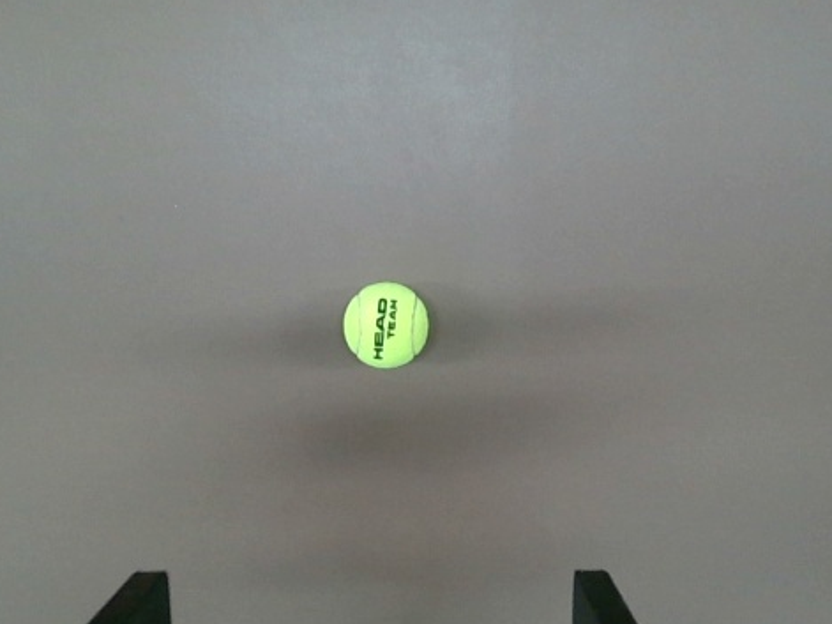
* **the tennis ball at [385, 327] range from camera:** 50.8 cm
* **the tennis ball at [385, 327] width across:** 6.6 cm
